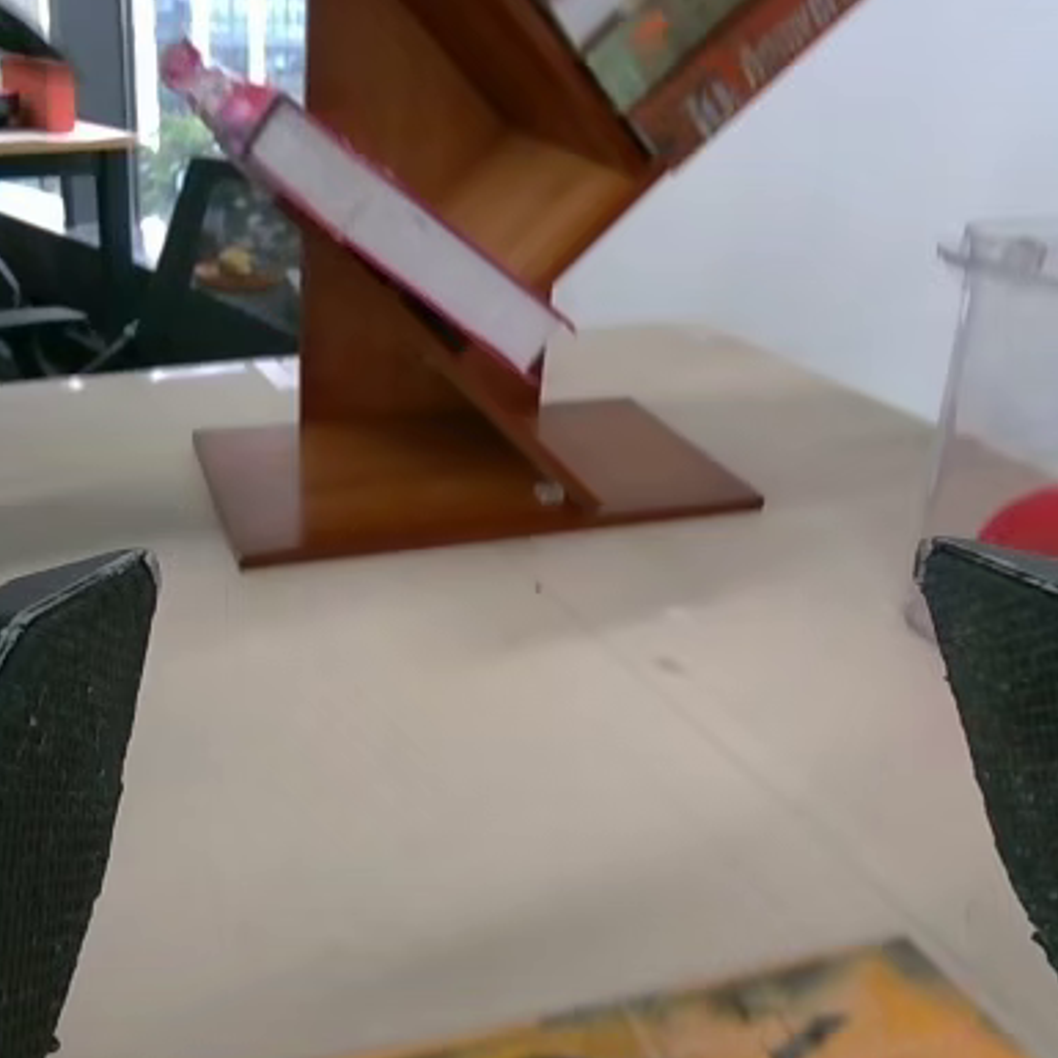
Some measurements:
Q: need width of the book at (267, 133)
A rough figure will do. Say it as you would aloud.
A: Thirty-one millimetres.
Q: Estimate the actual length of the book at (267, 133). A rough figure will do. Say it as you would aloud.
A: One hundred ninety-six millimetres.
